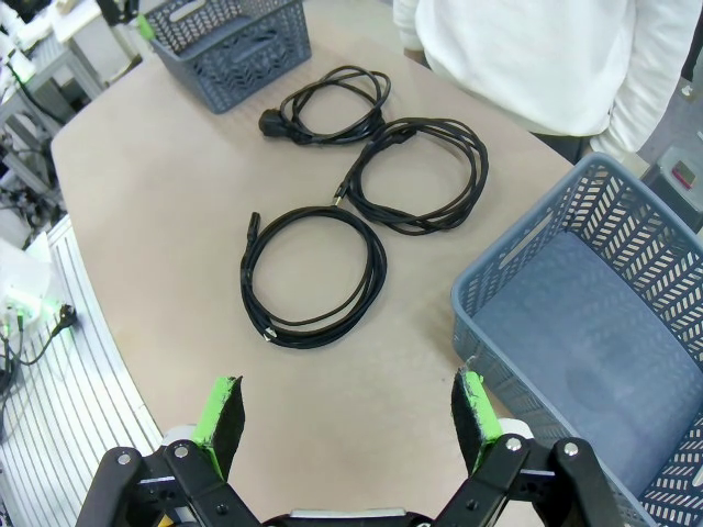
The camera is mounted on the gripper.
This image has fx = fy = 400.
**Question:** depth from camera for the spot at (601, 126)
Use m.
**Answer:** 0.433 meters.

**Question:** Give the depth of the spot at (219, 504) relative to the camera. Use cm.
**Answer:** 7.1 centimeters.

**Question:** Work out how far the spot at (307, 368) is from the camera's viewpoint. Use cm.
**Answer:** 40.1 centimeters.

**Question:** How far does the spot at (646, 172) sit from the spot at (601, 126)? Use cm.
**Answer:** 90.9 centimeters.

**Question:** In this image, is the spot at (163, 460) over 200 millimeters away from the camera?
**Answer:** No.

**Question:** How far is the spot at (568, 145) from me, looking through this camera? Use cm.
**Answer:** 48.7 centimeters.

